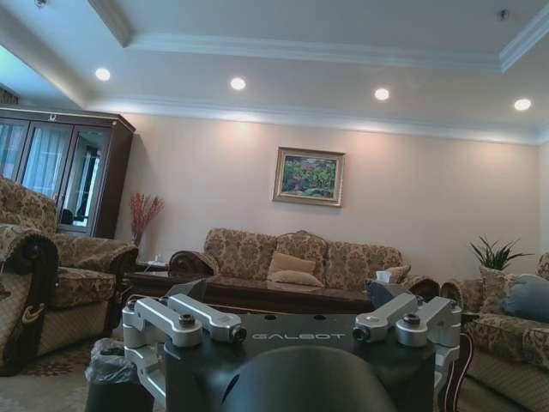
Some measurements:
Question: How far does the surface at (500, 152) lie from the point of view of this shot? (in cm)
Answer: ~391.8 cm

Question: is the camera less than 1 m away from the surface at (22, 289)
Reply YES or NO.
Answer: NO

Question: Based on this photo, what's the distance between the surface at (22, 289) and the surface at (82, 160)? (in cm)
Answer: ~256.2 cm

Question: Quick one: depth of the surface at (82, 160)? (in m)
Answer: ~3.767 m

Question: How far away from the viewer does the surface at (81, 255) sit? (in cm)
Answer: ~236.5 cm

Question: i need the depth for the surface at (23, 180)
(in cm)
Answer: ~370.4 cm

